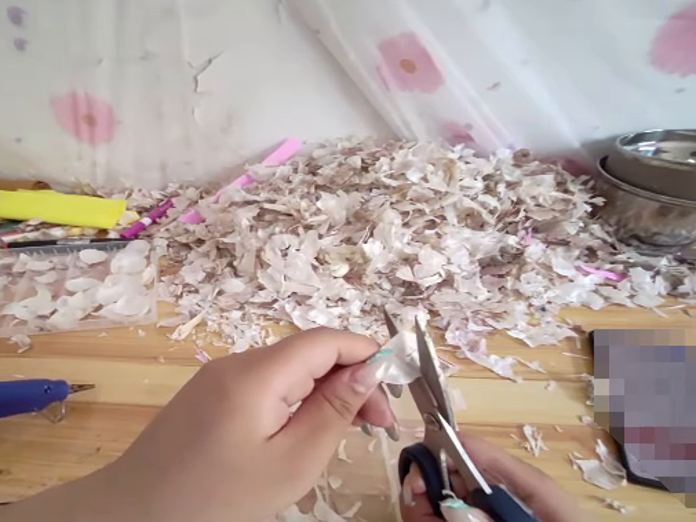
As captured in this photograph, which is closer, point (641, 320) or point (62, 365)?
point (62, 365)

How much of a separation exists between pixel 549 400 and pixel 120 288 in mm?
383

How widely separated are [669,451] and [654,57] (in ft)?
1.559

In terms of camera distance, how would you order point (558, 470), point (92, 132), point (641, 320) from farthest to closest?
point (92, 132) > point (641, 320) > point (558, 470)

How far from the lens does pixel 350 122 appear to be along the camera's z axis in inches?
20.84

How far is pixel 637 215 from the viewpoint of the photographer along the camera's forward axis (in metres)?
0.529

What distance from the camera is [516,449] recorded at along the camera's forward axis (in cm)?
30.3

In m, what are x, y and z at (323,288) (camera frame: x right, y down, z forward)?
(-0.025, 0.036, 0.398)

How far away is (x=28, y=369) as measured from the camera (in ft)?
0.993

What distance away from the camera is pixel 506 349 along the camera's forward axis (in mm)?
385

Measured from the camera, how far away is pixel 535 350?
389mm

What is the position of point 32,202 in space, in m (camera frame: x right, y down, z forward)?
(-0.368, -0.092, 0.465)

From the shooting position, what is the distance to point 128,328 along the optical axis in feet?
1.167

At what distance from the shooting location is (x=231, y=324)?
37.5cm

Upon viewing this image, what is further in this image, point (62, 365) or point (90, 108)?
point (90, 108)

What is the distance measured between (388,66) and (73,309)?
1.398 feet

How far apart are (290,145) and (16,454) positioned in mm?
483

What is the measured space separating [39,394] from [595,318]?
471 mm

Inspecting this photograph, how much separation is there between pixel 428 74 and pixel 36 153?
18.48 inches

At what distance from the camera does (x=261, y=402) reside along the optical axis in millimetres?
127

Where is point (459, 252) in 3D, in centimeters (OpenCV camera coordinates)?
(10.2, -0.7, 44.9)

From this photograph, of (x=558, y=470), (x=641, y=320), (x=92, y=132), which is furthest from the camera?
(x=92, y=132)

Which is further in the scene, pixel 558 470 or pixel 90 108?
pixel 90 108
